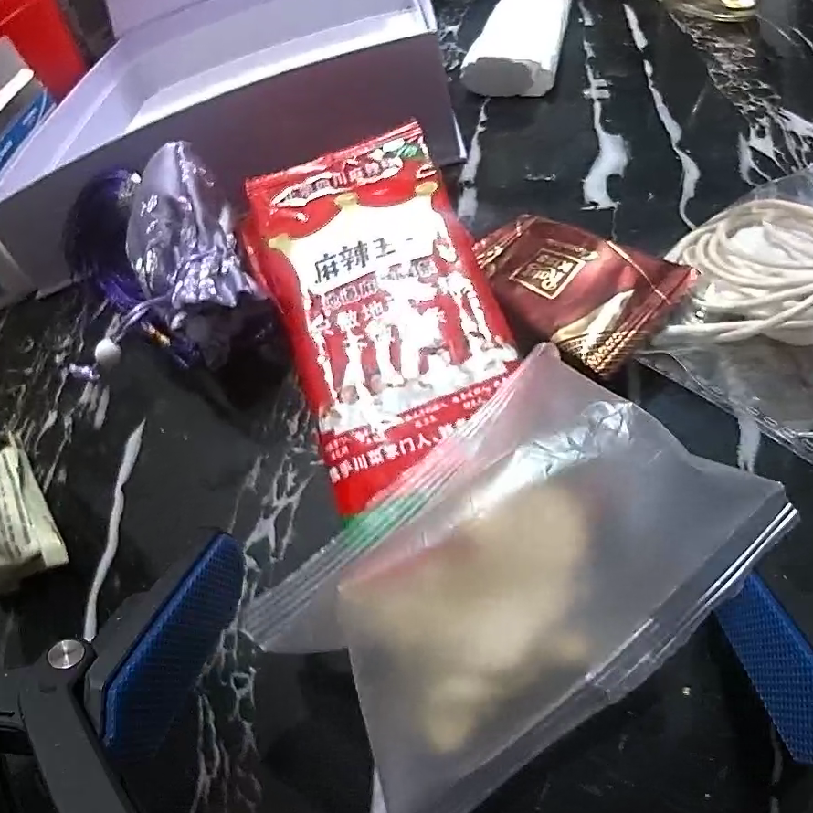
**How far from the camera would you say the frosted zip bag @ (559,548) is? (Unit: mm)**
About 102 mm

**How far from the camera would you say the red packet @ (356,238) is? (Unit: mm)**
About 150 mm

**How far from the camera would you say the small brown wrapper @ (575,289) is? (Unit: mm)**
About 147 mm

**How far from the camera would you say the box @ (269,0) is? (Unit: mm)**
About 314 mm

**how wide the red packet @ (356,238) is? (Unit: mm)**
About 53 mm

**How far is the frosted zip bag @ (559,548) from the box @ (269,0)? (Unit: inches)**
About 15.5 in

